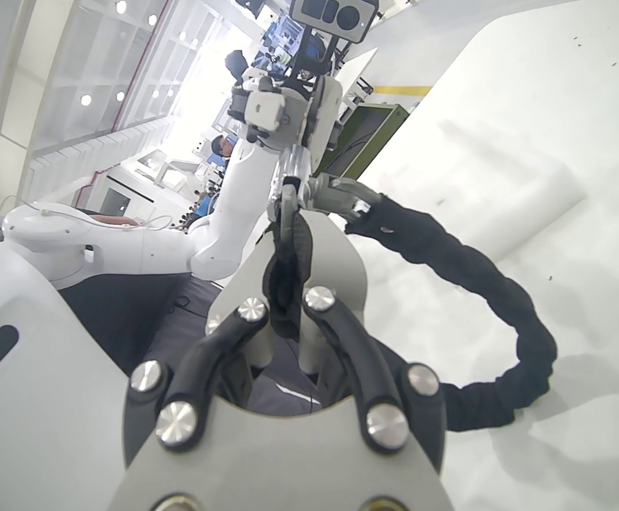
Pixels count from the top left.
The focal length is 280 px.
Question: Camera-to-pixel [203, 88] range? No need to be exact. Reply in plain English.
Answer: The distance between the camera and pixel [203, 88] comes out to 18 feet.

